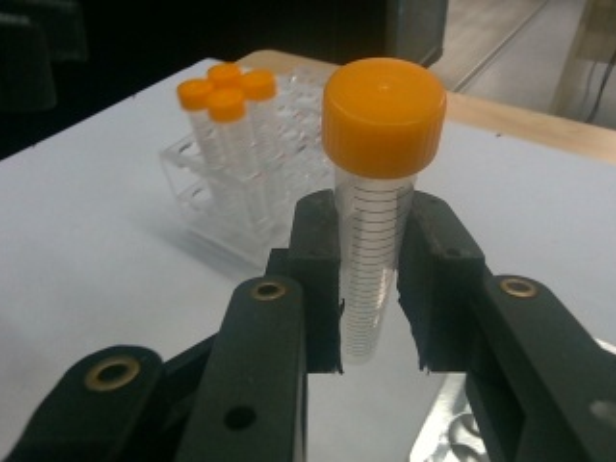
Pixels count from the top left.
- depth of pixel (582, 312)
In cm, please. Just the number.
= 24.9
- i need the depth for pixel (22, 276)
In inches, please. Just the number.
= 12.5
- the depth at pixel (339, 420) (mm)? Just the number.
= 219
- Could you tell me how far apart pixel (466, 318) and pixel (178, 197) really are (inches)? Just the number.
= 10.6
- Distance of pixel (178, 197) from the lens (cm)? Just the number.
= 31.2
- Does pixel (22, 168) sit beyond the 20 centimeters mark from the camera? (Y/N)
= Y
